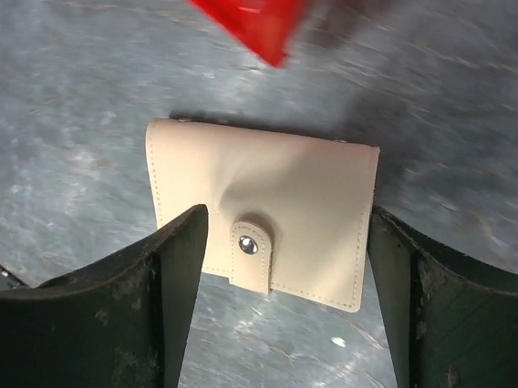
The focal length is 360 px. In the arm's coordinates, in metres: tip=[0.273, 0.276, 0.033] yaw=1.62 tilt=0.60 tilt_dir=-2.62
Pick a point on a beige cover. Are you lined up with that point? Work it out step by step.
Beige cover: pixel (293, 192)
Where the gripper would land if lowered vertically: (286, 211)
Error right in the picture ≈ 0.002 m
Error up in the picture ≈ 0.009 m
Picture right, in the arm's axes = (cos(yaw), sin(yaw)) = (cos(1.62), sin(1.62)) = (-0.049, 0.999)
Picture up, in the arm's axes = (-sin(yaw), cos(yaw)) = (-0.999, -0.049)
Move = error right × picture right + error up × picture up = 0.002 × (-0.049, 0.999) + 0.009 × (-0.999, -0.049) = (-0.009, 0.002) m
Target = tip + move = (0.273, 0.276) + (-0.009, 0.002) = (0.264, 0.278) m
Distance to move = √((-0.009)² + 0.002²) = 0.009 m
Lined up (within 0.02 m)? 0.009 < 0.02, so yes
